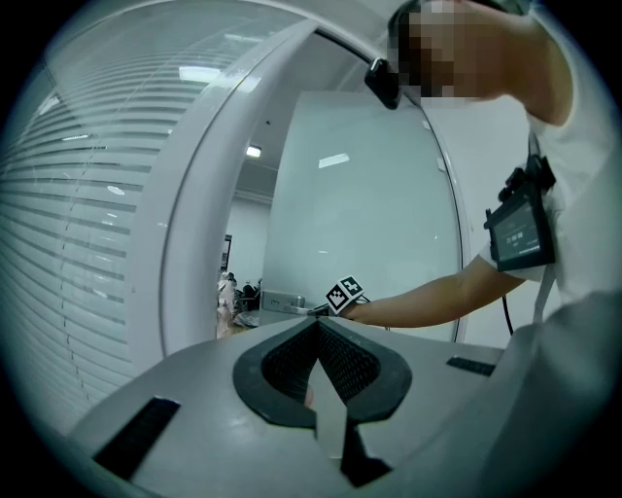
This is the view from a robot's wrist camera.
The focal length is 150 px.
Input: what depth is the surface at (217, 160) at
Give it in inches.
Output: About 4.8 inches
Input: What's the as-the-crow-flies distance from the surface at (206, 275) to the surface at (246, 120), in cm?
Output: About 19.0 centimeters
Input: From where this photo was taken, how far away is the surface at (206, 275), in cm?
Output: About 11.6 centimeters
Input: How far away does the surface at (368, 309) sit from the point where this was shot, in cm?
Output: About 34.1 centimeters
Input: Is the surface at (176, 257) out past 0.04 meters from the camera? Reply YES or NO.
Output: YES
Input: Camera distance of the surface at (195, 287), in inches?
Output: About 4.2 inches
